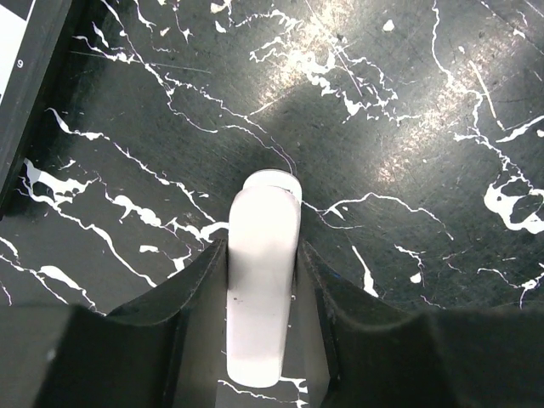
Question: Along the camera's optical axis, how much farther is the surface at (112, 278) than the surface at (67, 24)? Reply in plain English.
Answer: About 5.5 cm further away.

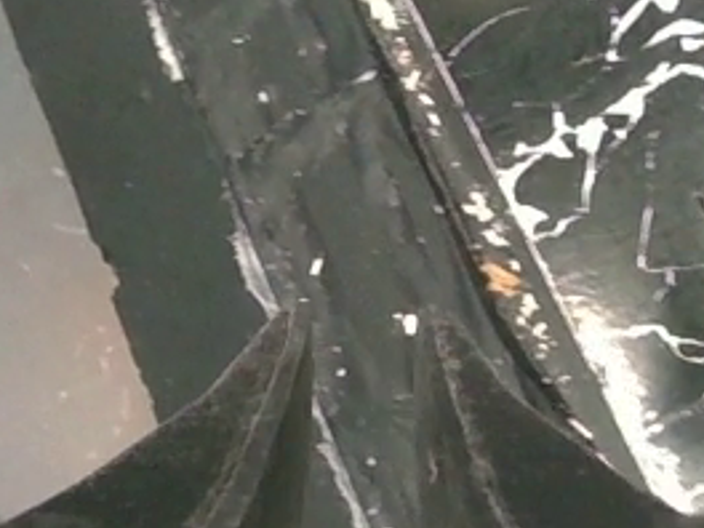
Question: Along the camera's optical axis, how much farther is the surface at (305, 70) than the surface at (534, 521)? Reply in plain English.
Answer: About 26.1 cm further away.

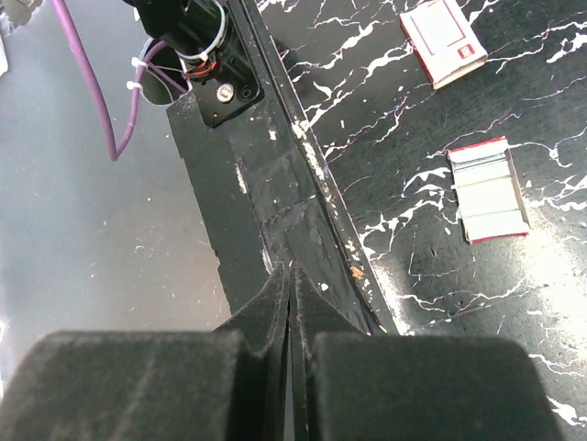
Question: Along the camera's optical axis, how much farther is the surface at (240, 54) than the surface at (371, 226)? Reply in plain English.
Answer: About 6.3 cm further away.

